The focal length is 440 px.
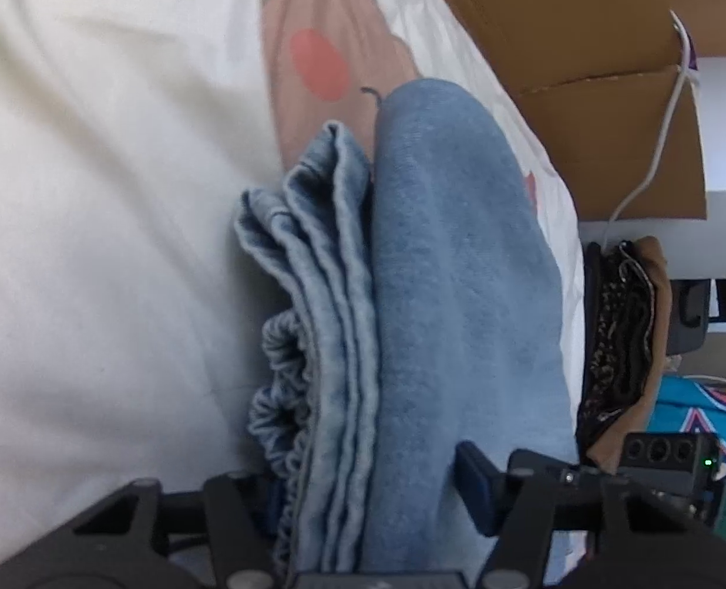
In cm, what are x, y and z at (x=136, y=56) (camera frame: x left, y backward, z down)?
(6.8, -10.7, -7.4)

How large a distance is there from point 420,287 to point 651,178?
1.814ft

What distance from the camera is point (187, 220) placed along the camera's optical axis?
123mm

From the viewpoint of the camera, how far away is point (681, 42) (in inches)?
13.66

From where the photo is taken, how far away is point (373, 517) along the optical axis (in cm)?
10.4

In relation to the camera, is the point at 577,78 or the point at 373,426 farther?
the point at 577,78

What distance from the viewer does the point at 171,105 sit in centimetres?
11.8

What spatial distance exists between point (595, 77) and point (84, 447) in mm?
576

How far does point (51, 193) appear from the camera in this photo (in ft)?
0.293

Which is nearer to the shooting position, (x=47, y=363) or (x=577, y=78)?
(x=47, y=363)

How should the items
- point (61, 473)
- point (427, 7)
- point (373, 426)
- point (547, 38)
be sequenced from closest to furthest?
point (61, 473) → point (373, 426) → point (427, 7) → point (547, 38)

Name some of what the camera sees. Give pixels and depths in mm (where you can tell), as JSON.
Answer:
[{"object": "teal garment", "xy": [695, 413]}, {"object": "white cable", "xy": [654, 161]}, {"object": "light blue denim garment", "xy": [442, 267]}, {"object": "cream bedsheet", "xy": [90, 243], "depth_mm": 98}]

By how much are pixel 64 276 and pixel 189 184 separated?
47 millimetres

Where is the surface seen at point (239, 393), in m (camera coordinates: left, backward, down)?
(0.038, -0.131, 0.030)

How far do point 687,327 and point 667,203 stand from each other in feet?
2.136

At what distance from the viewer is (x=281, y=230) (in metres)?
0.133

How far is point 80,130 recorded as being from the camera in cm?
9.5

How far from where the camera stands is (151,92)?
0.112m
